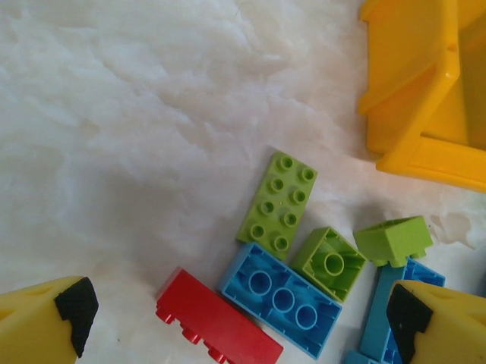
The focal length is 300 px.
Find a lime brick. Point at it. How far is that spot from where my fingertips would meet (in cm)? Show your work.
Where the fingertips would meet: at (240, 293), depth ≈ 9.4 cm
Lime brick: at (277, 205), depth ≈ 18.6 cm
Ahead = object depth − fingertip depth = 18.6 − 9.4 = 9.2 cm
Right of the fingertips ≈ 2.4 cm
Down from the fingertips ≈ -2.1 cm
Straight-line distance = √(ahead² + right² + down²) = √(9.2² + 2.4² + (-2.1)²) = 9.7 cm
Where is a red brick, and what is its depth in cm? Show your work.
Position in the image: (216, 330)
Opposite edges: (204, 344), (233, 306)
Size in pixels = √((233 − 204)² + (344 − 306)²) = 48 px
True size ≈ 2.1 cm
Distance from the camera = focal length × true size / size in pixels = 300 × 2.1 / 48 = 13.1 cm
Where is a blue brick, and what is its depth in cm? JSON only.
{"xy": [281, 299], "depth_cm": 16.5}
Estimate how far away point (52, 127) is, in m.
0.17
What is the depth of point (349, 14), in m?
0.25
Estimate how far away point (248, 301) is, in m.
0.16
